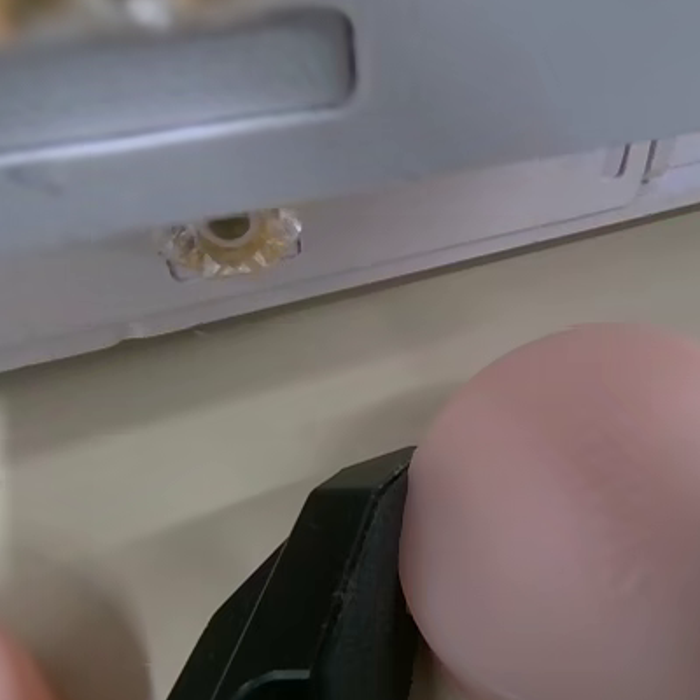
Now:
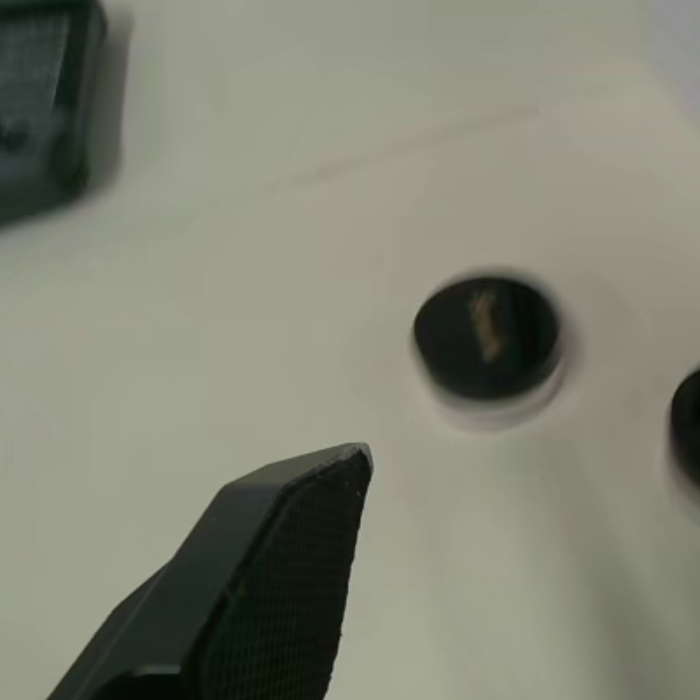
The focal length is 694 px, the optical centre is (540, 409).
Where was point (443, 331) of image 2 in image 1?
out of view
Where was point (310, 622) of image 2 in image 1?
on the gripper
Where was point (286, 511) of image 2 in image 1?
on the gripper
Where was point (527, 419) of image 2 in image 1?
out of view
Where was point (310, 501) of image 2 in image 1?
on the gripper
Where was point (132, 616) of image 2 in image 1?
on the gripper
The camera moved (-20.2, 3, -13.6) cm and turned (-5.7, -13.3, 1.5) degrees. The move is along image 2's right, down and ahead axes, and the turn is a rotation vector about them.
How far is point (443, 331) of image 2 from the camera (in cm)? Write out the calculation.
Match in image 1: out of view, so can't triangulate
Depth ≈ 24.3 cm
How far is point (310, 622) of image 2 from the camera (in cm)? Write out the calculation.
Match in image 1: it moves with the camera, so can't triangulate
Depth ≈ 7.5 cm
